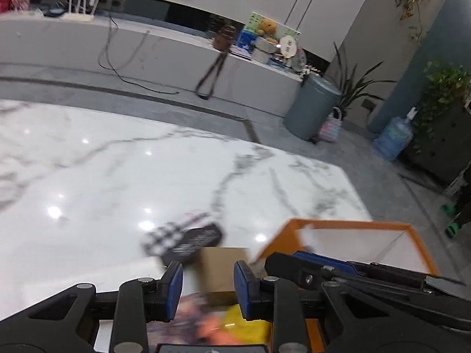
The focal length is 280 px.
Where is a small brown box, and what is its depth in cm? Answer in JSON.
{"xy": [215, 263], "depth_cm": 30.7}
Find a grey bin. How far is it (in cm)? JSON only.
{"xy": [317, 97], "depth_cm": 153.3}
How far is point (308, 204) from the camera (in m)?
0.528
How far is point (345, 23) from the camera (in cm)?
156.3
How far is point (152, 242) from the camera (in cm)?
32.7
